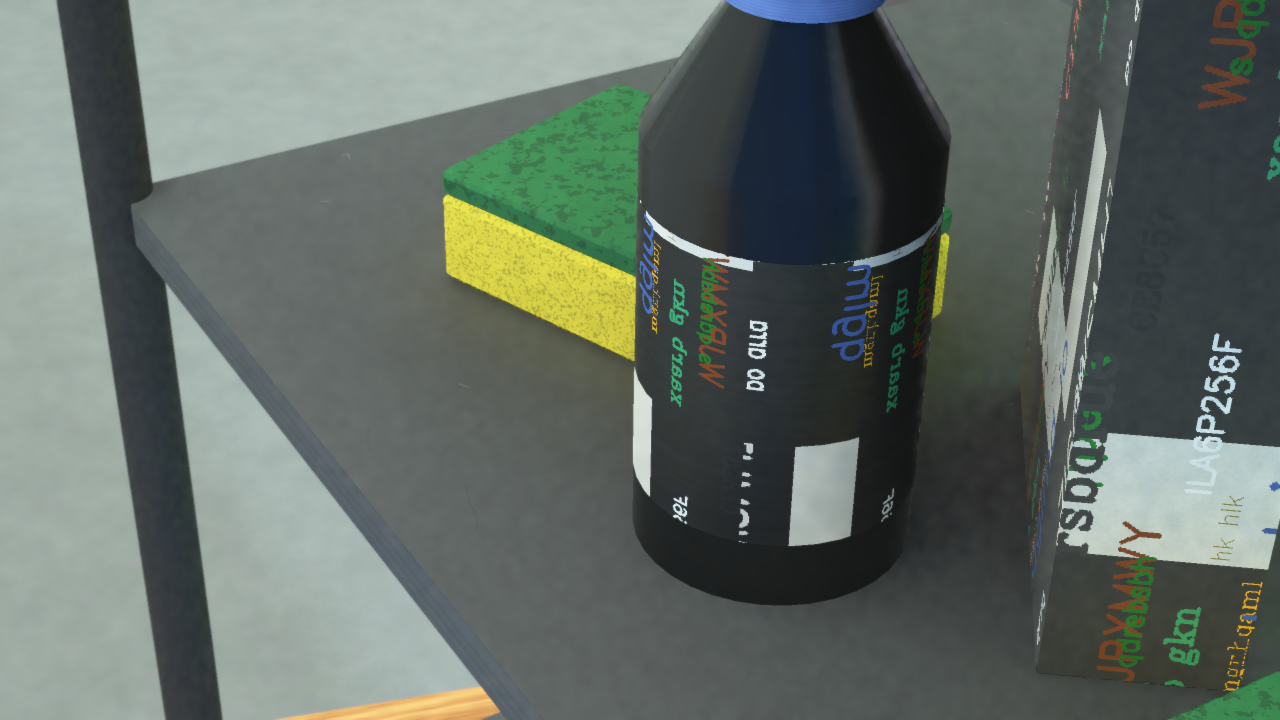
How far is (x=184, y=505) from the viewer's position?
0.59 m

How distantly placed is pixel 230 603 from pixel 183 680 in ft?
4.19

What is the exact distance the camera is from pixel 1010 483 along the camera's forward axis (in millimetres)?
436

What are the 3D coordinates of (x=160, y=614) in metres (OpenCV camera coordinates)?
(-0.145, 0.077, 0.611)

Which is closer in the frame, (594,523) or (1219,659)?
(1219,659)

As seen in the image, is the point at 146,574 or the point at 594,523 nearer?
the point at 594,523

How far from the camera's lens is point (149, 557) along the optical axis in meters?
0.60

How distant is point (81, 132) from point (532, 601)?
0.20 metres

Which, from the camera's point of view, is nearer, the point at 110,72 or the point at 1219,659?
the point at 1219,659

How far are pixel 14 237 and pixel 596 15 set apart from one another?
3.208ft

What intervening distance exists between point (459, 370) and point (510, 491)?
0.05 metres

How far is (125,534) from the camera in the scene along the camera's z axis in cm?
195.7

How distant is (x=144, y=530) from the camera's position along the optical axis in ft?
1.95

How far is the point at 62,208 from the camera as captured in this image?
2.50m

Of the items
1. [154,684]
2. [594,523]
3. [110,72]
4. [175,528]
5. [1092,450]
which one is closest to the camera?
[1092,450]

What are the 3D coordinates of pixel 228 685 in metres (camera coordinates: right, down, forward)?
(-0.362, 0.286, 1.779)

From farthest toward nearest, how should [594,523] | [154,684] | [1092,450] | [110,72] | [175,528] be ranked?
[154,684] > [175,528] > [110,72] > [594,523] > [1092,450]

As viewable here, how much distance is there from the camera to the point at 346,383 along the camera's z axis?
1.525 ft

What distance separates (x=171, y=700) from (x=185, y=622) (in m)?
0.03

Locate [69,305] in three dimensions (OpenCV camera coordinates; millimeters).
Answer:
(-651, -62, 2311)

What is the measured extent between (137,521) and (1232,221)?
36.8 centimetres

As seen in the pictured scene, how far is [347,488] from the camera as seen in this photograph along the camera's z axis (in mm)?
438

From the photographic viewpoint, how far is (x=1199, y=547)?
36.3cm
